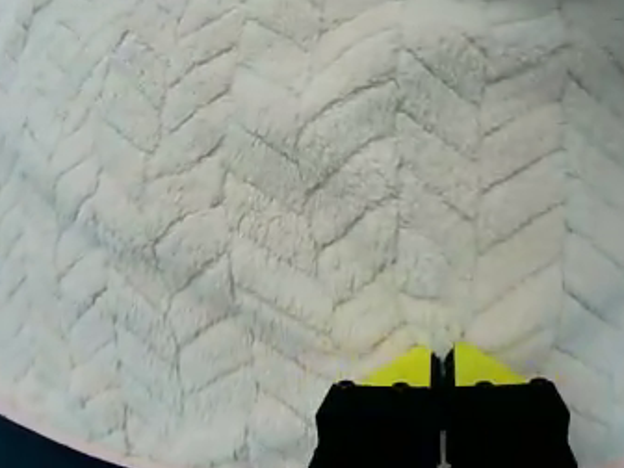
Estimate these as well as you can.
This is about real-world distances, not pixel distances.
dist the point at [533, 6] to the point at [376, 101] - 5.9 centimetres.
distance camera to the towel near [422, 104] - 9.8 centimetres.
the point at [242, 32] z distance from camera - 10.8 centimetres.
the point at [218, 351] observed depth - 11.5 centimetres.
